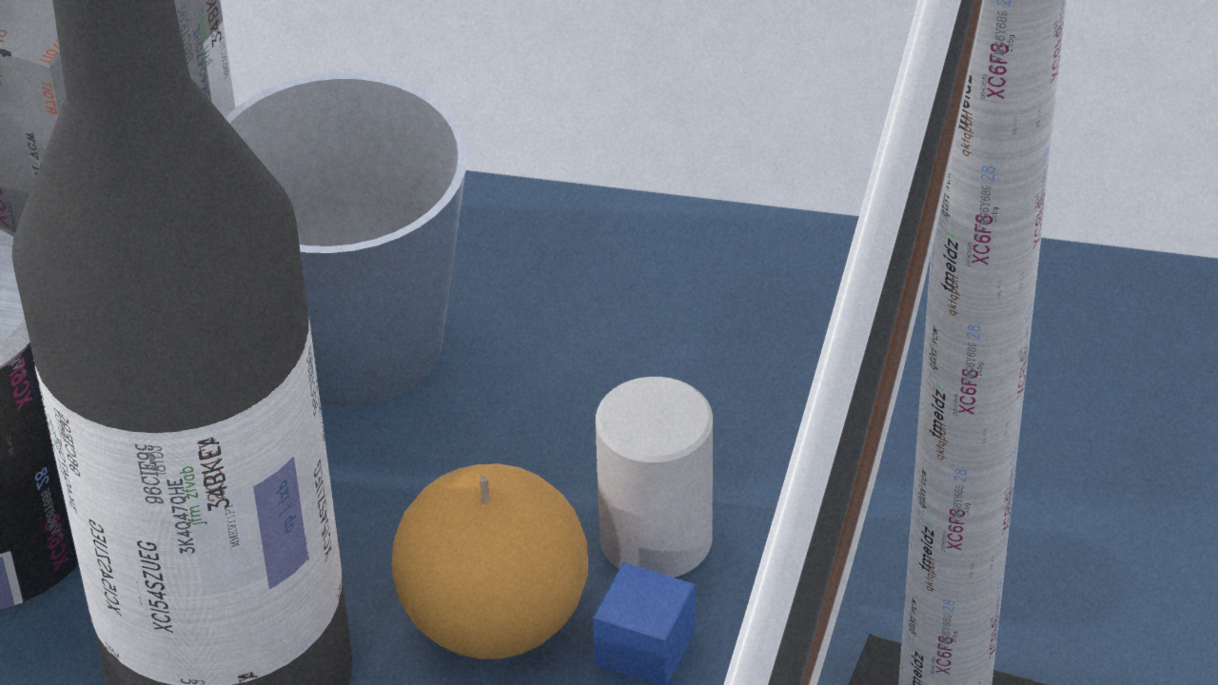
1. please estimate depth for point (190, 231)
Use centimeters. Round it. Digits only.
79
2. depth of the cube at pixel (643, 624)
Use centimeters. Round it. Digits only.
94
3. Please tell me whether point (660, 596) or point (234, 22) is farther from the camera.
point (234, 22)
